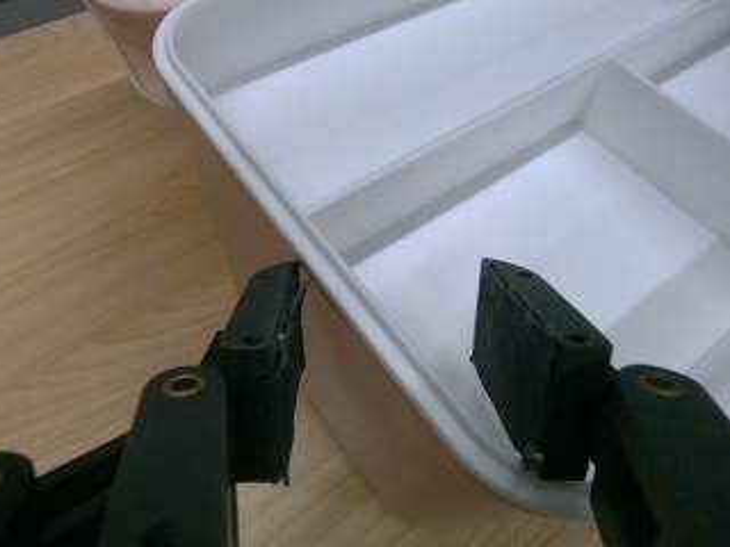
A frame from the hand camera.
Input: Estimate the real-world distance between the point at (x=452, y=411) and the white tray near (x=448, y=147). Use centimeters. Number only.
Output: 9.0
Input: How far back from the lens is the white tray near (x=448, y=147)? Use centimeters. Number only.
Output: 14.5
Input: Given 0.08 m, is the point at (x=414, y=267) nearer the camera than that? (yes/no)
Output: No
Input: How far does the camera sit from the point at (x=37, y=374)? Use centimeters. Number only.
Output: 20.5
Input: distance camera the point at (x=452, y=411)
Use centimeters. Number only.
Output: 7.6
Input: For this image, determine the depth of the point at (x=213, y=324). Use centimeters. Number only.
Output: 22.5
